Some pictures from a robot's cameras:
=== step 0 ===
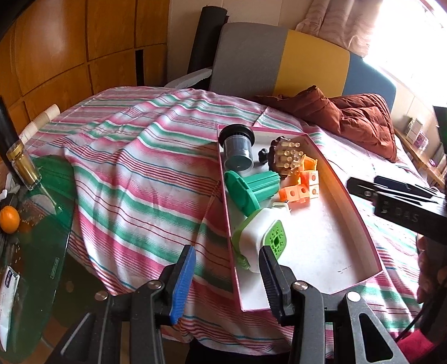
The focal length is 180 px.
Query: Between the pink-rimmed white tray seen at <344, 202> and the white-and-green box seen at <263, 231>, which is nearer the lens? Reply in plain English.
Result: The nearer to the camera, of the white-and-green box seen at <263, 231> and the pink-rimmed white tray seen at <344, 202>, is the white-and-green box.
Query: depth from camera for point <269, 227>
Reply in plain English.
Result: The estimated depth of point <269, 227> from the camera is 15 centimetres.
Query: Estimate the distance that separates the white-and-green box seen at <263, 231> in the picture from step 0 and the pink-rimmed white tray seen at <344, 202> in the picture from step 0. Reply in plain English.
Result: The direct distance between the white-and-green box seen at <263, 231> in the picture from step 0 and the pink-rimmed white tray seen at <344, 202> in the picture from step 0 works out to 17 centimetres.
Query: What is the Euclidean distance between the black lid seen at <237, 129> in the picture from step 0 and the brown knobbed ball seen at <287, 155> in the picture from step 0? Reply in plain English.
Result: The Euclidean distance from the black lid seen at <237, 129> in the picture from step 0 to the brown knobbed ball seen at <287, 155> in the picture from step 0 measures 8 centimetres.
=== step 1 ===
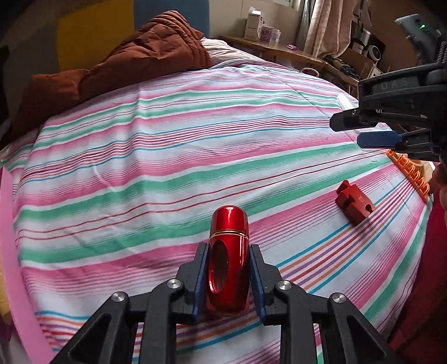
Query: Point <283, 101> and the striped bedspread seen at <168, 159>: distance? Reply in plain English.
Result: Measured in 3D, the distance from point <283, 101> to the striped bedspread seen at <168, 159> is 23 centimetres.
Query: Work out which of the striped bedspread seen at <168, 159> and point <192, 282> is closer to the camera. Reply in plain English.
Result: Of point <192, 282> and the striped bedspread seen at <168, 159>, the one nearer the lens is point <192, 282>.
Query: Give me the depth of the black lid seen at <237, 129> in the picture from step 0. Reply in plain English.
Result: Seen from the camera, the black lid seen at <237, 129> in the picture from step 0 lies at a depth of 27 centimetres.
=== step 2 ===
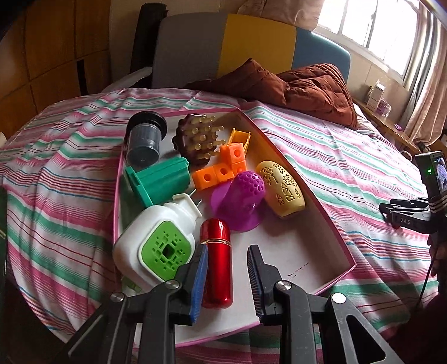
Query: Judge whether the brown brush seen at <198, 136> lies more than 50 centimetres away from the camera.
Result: No.
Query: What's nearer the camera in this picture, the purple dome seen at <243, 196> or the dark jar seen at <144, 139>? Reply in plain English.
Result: For the purple dome seen at <243, 196> versus the dark jar seen at <144, 139>, closer to the camera is the purple dome.
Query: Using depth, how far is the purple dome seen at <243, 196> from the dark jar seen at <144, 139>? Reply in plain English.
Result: In the real scene, the purple dome seen at <243, 196> and the dark jar seen at <144, 139> are separated by 13 centimetres, point to point.
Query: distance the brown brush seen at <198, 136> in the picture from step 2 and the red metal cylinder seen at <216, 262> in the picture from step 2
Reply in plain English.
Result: distance from the brown brush seen at <198, 136> in the picture from step 2 to the red metal cylinder seen at <216, 262> in the picture from step 2 is roughly 14 centimetres
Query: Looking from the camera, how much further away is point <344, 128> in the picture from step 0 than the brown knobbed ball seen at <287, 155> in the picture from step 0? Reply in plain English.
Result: Point <344, 128> in the picture from step 0 is more remote from the camera than the brown knobbed ball seen at <287, 155> in the picture from step 0 by 18 centimetres.
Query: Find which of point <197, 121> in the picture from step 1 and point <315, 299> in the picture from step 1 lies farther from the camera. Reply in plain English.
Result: Out of point <197, 121> in the picture from step 1 and point <315, 299> in the picture from step 1, the one further from the camera is point <197, 121> in the picture from step 1.
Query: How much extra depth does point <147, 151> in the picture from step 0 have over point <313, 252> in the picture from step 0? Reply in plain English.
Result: Relative to the camera, point <147, 151> in the picture from step 0 is deeper than point <313, 252> in the picture from step 0 by 12 centimetres.
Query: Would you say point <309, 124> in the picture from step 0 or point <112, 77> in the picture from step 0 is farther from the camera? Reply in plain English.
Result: Measured from the camera, the farther of point <309, 124> in the picture from step 0 and point <112, 77> in the picture from step 0 is point <112, 77> in the picture from step 0.
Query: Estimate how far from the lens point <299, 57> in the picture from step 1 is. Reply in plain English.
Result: The scene depth at point <299, 57> in the picture from step 1 is 74 centimetres.
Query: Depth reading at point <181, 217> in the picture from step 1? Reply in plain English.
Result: The estimated depth of point <181, 217> in the picture from step 1 from the camera is 13 centimetres.
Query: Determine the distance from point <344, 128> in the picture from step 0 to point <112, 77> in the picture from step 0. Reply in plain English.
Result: Measured point to point, point <344, 128> in the picture from step 0 and point <112, 77> in the picture from step 0 are 108 centimetres apart.
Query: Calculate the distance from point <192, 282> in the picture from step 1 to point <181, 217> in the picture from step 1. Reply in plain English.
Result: Measured point to point, point <192, 282> in the picture from step 1 and point <181, 217> in the picture from step 1 are 6 centimetres apart.
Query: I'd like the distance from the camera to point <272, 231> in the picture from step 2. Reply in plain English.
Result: The distance from the camera to point <272, 231> in the picture from step 2 is 17 centimetres.
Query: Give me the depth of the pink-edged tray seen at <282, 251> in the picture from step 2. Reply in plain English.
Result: The depth of the pink-edged tray seen at <282, 251> in the picture from step 2 is 15 centimetres.
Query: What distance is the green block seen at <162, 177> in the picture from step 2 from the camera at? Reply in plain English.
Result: The image puts the green block seen at <162, 177> in the picture from step 2 at a depth of 16 centimetres.
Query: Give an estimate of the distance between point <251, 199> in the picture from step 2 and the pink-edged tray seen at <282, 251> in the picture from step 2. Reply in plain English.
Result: The real-world distance between point <251, 199> in the picture from step 2 and the pink-edged tray seen at <282, 251> in the picture from step 2 is approximately 6 centimetres.
